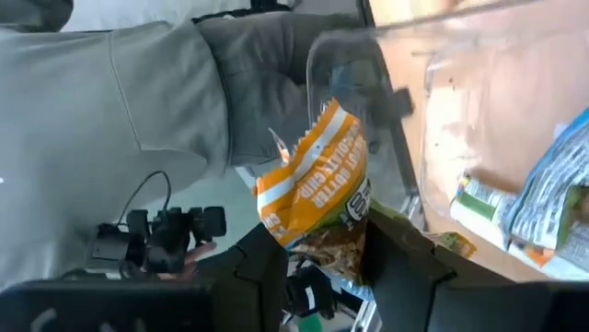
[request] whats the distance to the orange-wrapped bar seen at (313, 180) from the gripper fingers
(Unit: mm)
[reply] 38
